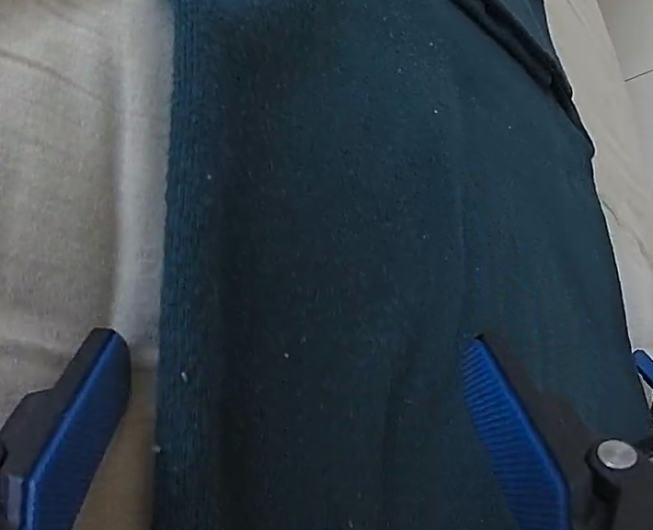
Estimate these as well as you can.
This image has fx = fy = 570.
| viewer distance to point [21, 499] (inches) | 2.7 |
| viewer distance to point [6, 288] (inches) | 3.9 |
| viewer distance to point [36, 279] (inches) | 4.1 |
